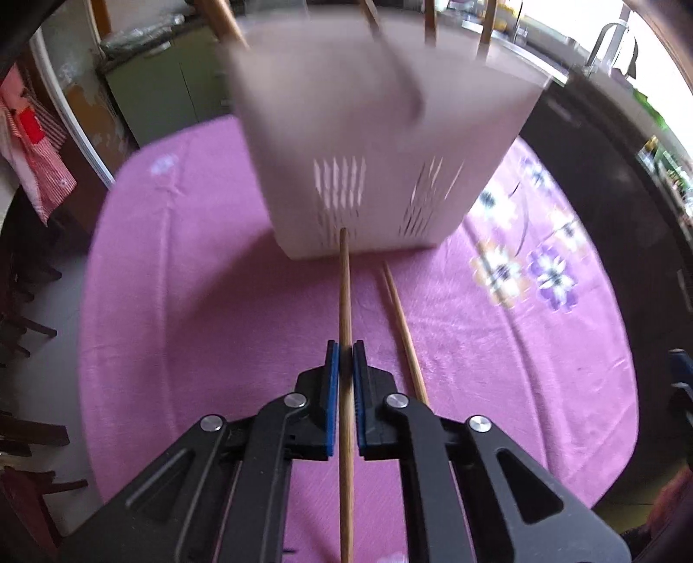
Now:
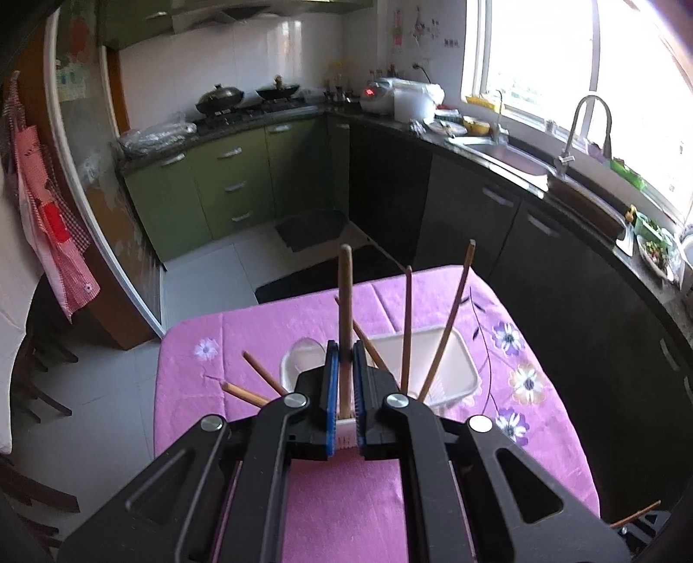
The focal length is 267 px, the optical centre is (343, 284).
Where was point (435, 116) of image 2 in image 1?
[448, 7]
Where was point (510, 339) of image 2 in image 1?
[540, 177]
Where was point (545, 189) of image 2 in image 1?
[565, 81]
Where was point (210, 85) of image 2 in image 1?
out of view
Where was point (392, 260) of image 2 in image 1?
hidden
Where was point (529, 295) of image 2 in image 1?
hidden
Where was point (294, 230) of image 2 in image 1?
hidden
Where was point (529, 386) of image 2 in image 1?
[569, 234]
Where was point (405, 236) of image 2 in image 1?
hidden
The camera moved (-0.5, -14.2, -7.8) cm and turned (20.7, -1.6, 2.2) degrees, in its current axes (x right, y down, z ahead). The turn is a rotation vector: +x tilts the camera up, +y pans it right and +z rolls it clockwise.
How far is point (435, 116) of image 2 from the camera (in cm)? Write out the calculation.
In image 1: (448, 7)
Lens distortion: too large to triangulate
Depth ≈ 107.5 cm
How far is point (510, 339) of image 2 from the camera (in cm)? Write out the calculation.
In image 1: (540, 177)
Lens distortion: too large to triangulate
Depth ≈ 36.9 cm
